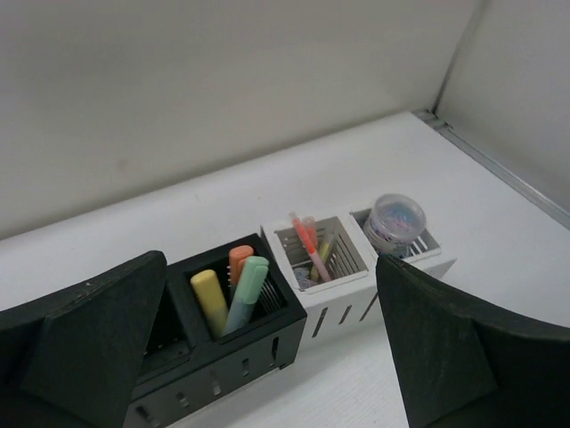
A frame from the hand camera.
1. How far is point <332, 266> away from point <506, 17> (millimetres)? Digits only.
614
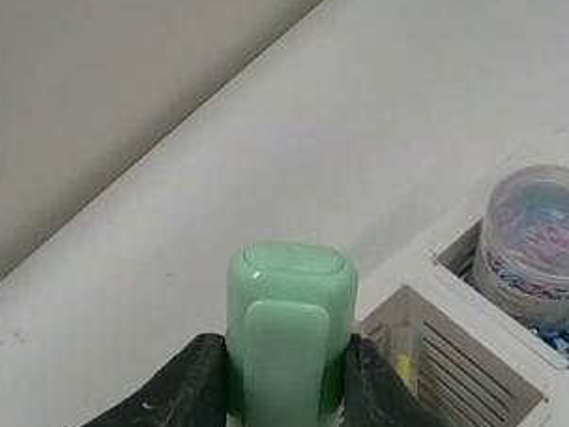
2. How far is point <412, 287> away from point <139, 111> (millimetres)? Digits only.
303
